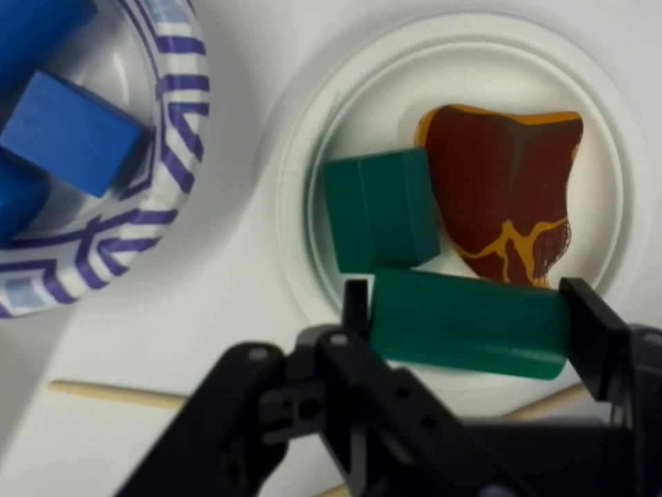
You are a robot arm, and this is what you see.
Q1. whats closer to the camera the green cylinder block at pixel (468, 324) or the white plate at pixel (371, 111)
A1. Looks like the green cylinder block.

